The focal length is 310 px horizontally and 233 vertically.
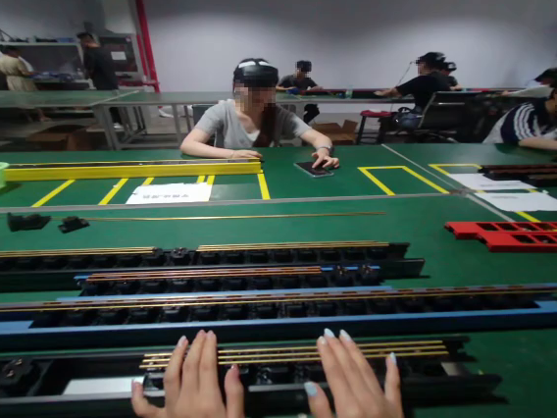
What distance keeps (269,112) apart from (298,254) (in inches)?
40.52

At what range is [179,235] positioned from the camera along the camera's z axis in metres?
0.709

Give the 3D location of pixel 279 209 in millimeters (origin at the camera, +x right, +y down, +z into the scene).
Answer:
(1, -1, 839)

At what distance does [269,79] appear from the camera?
3.806 feet

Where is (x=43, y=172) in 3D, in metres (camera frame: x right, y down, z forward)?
(-0.761, -0.157, 0.950)

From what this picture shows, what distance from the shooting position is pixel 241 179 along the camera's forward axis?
1.023 metres

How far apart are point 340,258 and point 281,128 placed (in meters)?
1.103

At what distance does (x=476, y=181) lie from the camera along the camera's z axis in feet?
3.497

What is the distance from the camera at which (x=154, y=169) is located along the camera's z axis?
983 millimetres

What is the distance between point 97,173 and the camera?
0.991 meters

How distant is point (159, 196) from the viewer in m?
0.904

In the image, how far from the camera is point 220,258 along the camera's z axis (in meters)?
0.555

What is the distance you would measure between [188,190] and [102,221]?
266mm

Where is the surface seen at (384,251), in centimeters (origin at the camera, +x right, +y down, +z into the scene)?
(19.3, 10.2, 58.7)

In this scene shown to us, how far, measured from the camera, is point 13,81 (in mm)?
5815

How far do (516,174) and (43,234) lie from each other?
58.05 inches
